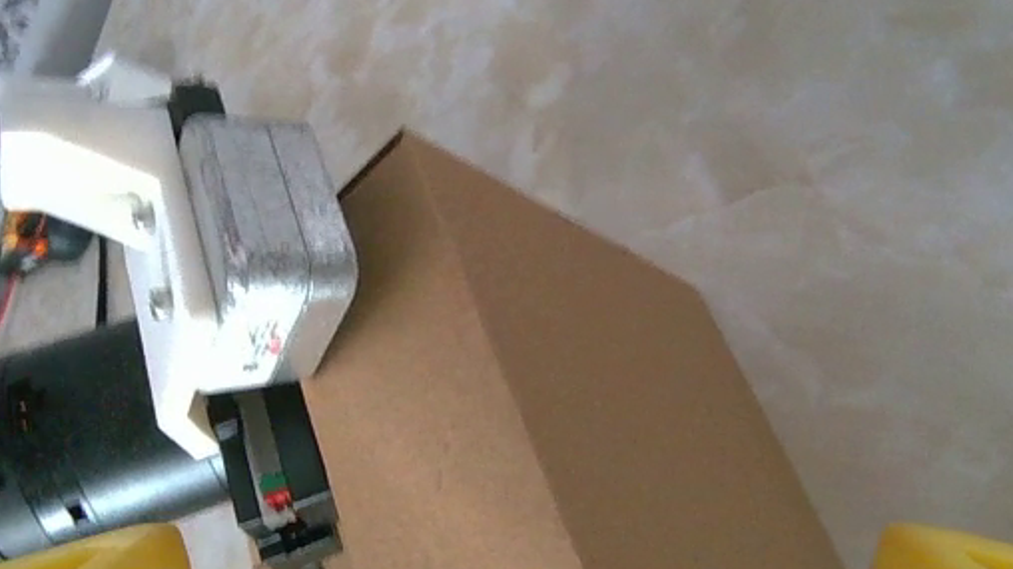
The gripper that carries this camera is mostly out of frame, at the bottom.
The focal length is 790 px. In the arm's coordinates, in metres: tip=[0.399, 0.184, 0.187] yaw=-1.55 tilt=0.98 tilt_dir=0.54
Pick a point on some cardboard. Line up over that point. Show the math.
Cardboard: at (483, 418)
Where the gripper would land: (883, 559)
Gap right in the image ≈ -0.027 m
Gap up in the image ≈ 0.023 m
Image right, in the arm's axes = (cos(yaw), sin(yaw)) = (cos(-1.55), sin(-1.55)) = (0.021, -1.000)
Image up, in the arm's axes = (-sin(yaw), cos(yaw)) = (1.000, 0.021)
Move = gap right × image right + gap up × image up = -0.027 × (0.021, -1.000) + 0.023 × (1.000, 0.021) = (0.022, 0.027) m
New position = tip + move = (0.399, 0.184) + (0.022, 0.027) = (0.421, 0.211) m
Distance to move = √(0.022² + 0.027²) = 0.035 m
Lined up already (within 0.02 m)? 0.035 ≥ 0.02, so no
